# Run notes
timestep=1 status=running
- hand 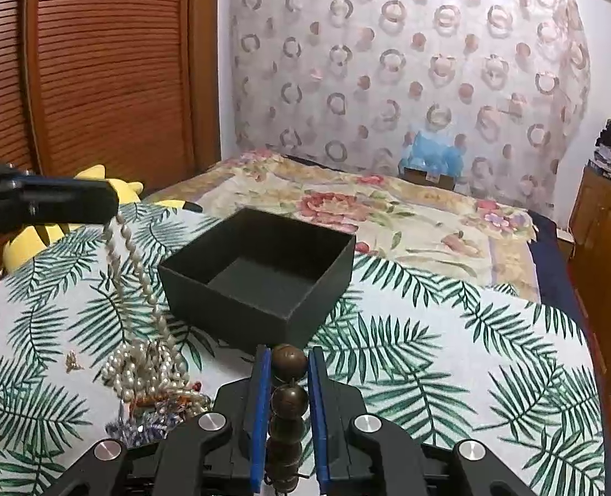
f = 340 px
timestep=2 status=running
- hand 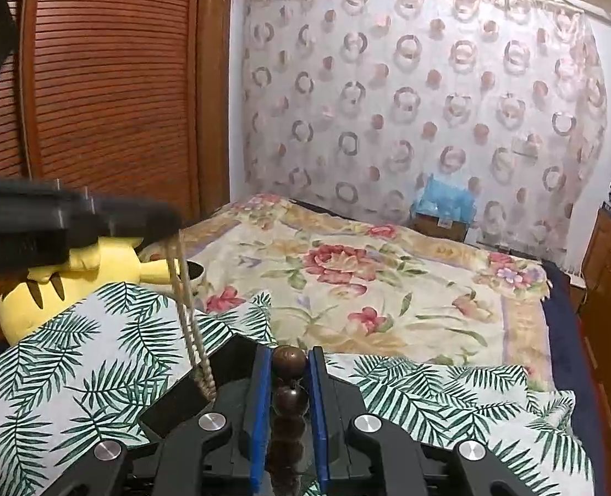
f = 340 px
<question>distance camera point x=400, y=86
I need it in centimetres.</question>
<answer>176.7 cm</answer>
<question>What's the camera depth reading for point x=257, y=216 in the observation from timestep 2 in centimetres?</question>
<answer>141.8 cm</answer>
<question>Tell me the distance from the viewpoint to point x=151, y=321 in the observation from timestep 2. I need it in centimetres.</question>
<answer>39.9 cm</answer>
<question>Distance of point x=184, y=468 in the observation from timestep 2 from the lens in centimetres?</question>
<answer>5.7 cm</answer>
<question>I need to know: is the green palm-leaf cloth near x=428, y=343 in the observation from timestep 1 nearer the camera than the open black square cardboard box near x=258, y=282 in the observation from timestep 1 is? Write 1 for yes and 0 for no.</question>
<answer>1</answer>
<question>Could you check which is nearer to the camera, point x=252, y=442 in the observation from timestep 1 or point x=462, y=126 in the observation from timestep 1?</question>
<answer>point x=252, y=442 in the observation from timestep 1</answer>
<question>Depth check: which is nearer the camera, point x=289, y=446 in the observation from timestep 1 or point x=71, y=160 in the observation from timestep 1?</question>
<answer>point x=289, y=446 in the observation from timestep 1</answer>
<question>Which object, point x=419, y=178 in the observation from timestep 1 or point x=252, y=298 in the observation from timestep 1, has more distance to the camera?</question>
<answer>point x=419, y=178 in the observation from timestep 1</answer>
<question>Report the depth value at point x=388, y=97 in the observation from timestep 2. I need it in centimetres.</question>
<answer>181.8 cm</answer>
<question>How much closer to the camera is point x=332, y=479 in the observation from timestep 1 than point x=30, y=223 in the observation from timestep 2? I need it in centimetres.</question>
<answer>2.1 cm</answer>
